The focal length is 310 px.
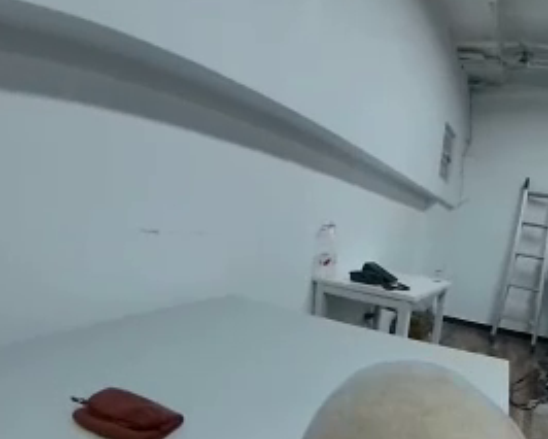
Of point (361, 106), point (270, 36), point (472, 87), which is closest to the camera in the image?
point (270, 36)

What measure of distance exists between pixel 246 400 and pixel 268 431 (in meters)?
0.094

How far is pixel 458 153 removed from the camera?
2.938 m

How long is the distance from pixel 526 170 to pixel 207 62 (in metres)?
3.282

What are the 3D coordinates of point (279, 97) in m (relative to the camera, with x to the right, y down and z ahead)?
(0.001, -0.437, 1.193)

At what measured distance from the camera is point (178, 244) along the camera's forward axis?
1069mm

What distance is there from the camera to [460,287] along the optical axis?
2.984 m

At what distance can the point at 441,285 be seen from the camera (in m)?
1.614

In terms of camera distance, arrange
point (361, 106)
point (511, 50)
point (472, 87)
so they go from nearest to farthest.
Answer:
point (361, 106) < point (511, 50) < point (472, 87)

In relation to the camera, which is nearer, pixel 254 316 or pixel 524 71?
pixel 254 316

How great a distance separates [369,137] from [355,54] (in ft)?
1.393

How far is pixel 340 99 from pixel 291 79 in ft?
1.091

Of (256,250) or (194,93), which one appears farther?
(256,250)

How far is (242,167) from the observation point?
4.066 ft

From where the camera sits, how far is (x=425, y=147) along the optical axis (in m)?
2.261

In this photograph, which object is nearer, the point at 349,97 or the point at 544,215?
the point at 349,97

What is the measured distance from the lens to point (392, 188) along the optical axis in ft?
7.100

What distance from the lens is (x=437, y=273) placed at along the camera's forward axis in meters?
3.177

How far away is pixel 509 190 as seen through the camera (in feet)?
9.074

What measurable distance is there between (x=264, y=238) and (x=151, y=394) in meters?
0.888

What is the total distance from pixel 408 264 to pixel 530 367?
4.687 ft

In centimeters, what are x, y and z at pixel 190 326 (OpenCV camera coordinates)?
(-23.0, 26.7, 84.1)

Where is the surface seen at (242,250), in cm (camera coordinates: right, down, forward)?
(-12.2, 11.5, 126.2)
